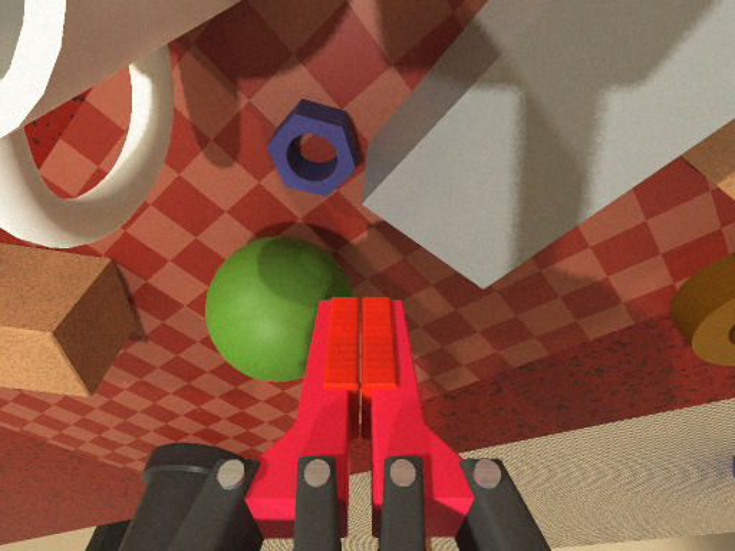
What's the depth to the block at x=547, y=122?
about 3.6 inches
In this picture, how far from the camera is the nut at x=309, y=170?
about 5.4 inches
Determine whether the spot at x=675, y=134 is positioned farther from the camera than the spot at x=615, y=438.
no
